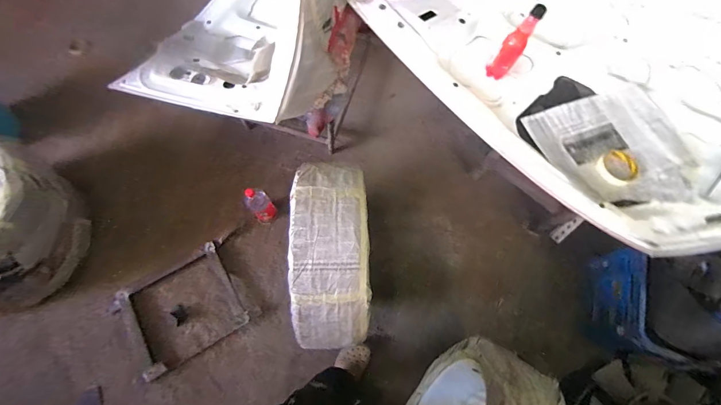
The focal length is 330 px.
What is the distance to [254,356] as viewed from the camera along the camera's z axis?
1.36 meters

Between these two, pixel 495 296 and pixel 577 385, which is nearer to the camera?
pixel 577 385

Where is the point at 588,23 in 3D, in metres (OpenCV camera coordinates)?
(0.676, -0.531, 0.993)

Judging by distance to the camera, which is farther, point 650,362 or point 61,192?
point 61,192

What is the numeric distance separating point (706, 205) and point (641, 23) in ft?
1.96

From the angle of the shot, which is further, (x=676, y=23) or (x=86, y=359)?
(x=86, y=359)

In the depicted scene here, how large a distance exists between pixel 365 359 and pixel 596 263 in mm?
982

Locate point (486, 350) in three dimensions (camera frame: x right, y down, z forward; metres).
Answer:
(0.377, 0.443, 1.001)

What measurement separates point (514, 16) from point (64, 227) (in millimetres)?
1720

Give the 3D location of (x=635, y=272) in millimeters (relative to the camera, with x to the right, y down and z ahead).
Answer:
(987, 251, 1201)

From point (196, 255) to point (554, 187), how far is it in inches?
54.88

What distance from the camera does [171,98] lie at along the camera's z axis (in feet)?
3.28

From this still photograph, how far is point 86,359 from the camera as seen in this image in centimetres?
133.7

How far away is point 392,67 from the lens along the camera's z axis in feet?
5.67

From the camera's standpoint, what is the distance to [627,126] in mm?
882

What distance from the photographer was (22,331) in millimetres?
1291

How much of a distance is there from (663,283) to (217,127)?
1978 millimetres

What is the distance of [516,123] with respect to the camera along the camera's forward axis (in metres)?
0.86

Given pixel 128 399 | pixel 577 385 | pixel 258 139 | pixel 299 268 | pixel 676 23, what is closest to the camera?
pixel 299 268

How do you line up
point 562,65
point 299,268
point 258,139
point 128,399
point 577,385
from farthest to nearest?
1. point 258,139
2. point 128,399
3. point 577,385
4. point 562,65
5. point 299,268

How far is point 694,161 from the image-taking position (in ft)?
2.72

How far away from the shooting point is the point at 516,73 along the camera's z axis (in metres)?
0.91

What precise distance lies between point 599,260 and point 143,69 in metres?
1.76
